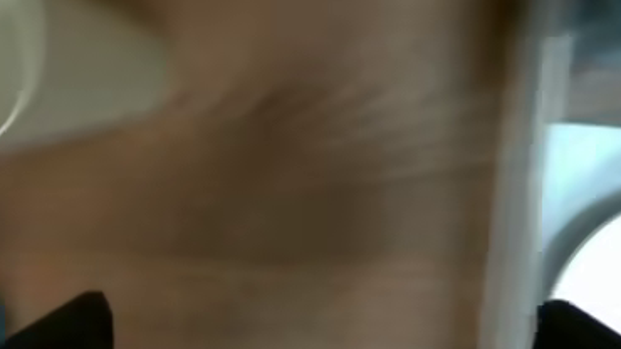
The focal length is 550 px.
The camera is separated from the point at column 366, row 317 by 38cm.
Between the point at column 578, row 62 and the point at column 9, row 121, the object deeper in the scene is the point at column 578, row 62.
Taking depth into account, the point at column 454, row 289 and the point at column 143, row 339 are 22cm apart.
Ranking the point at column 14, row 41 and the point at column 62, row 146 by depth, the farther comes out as the point at column 62, row 146.
